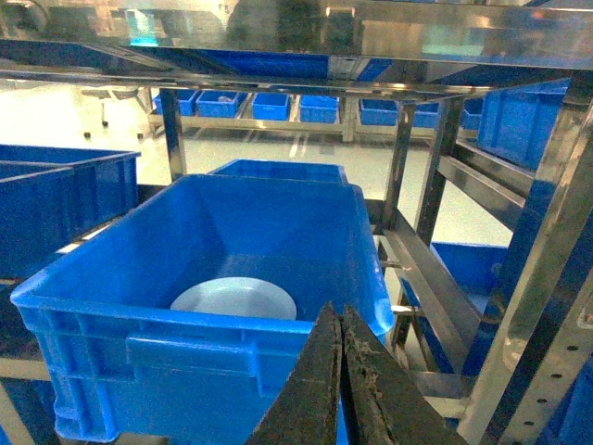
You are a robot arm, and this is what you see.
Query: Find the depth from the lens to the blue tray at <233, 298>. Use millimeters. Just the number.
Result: 613
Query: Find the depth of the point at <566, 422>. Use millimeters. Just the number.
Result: 583
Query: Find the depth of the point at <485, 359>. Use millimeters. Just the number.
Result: 449
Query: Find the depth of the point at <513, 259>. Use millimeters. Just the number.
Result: 400
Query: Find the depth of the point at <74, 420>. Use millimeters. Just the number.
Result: 361
